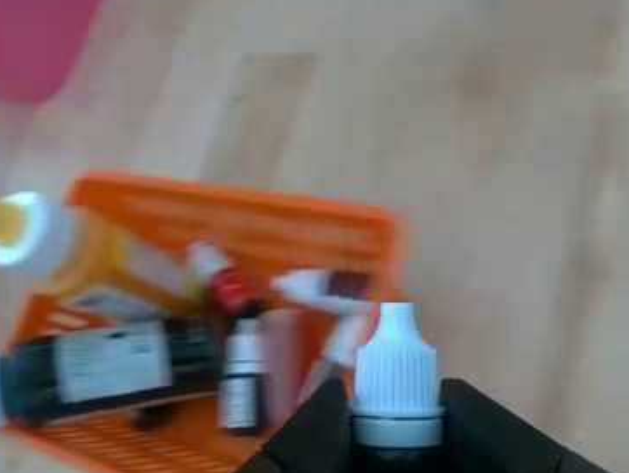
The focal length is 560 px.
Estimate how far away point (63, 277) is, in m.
0.193
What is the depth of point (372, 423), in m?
0.091
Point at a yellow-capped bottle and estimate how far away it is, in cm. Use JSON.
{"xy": [44, 244], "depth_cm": 18.4}
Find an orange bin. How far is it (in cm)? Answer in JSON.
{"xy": [303, 226], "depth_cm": 20.8}
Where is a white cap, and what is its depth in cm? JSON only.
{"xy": [395, 369], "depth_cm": 9.3}
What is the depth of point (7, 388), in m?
0.201
